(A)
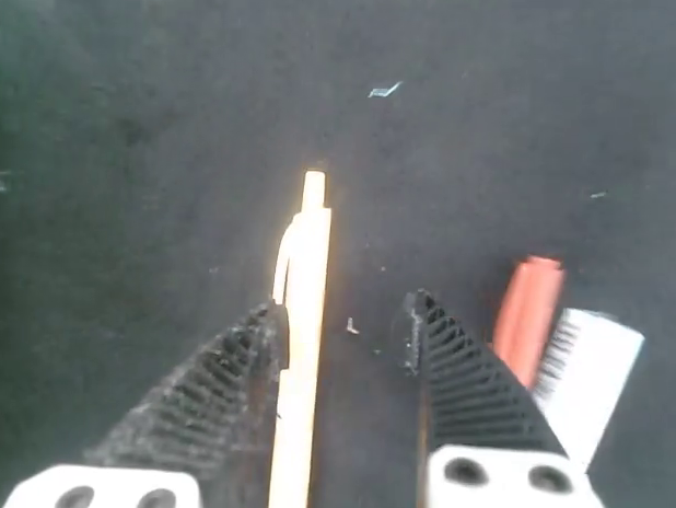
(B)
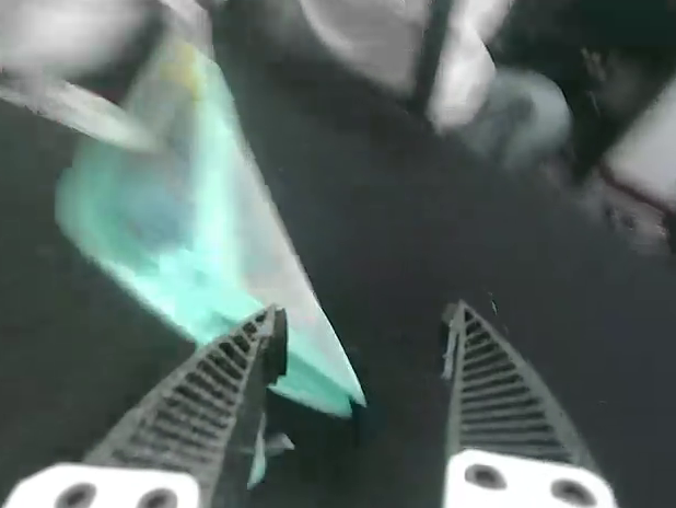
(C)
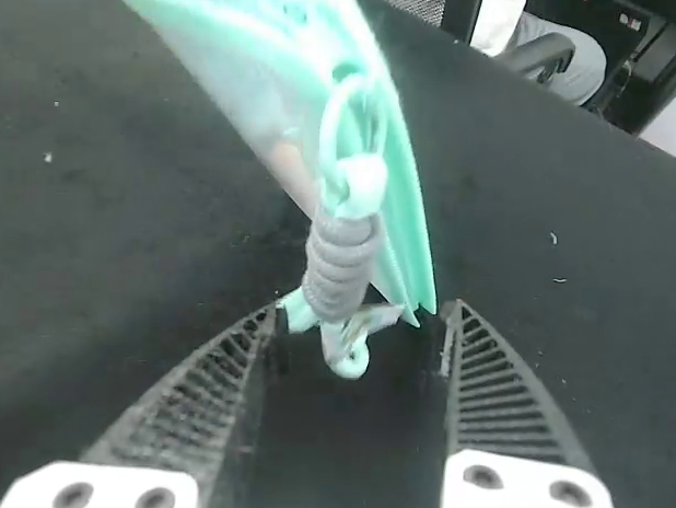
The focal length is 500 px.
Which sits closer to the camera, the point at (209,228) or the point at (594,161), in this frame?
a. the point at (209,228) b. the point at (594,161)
a

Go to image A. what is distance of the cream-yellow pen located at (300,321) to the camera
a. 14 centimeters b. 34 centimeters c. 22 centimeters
a

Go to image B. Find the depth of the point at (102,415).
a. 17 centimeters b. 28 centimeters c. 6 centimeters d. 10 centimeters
b

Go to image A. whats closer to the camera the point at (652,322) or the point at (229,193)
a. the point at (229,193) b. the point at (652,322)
a

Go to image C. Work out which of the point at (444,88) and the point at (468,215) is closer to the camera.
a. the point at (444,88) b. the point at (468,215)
b

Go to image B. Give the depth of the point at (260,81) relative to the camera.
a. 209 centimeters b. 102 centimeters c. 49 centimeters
c

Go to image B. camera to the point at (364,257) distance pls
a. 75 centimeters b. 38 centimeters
b

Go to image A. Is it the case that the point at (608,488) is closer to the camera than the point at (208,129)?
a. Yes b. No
b

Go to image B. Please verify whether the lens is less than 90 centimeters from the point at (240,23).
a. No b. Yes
b

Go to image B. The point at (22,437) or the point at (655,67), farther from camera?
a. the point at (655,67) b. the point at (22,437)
a

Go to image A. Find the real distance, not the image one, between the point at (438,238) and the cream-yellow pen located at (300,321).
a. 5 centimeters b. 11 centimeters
a

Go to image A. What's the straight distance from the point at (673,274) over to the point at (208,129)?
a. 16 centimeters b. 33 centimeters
a

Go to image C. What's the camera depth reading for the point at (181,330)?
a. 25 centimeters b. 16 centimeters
a

